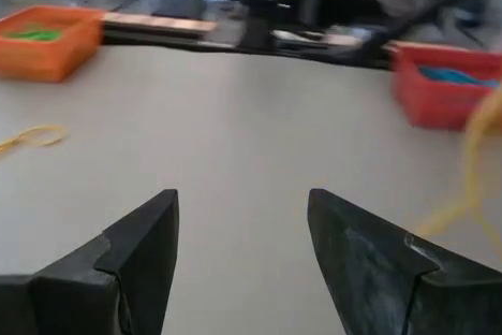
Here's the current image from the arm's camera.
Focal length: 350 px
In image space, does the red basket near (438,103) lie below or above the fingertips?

above

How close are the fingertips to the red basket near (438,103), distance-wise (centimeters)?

33.8 cm

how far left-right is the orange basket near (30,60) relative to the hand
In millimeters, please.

228 mm to the left

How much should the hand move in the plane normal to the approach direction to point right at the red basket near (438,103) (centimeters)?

22.3 cm to the right / 2.4 cm down

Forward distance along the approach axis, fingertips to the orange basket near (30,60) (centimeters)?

32.8 cm

